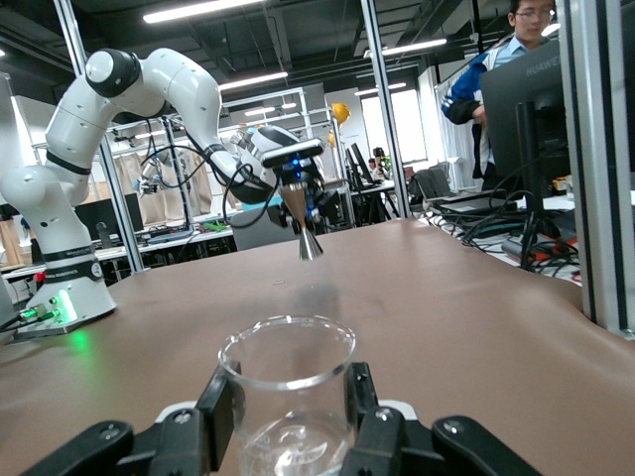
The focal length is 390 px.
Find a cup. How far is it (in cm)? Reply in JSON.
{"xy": [285, 366], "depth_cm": 16.6}
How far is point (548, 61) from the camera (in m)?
0.898
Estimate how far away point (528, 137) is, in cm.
92.4
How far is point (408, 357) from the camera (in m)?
0.490
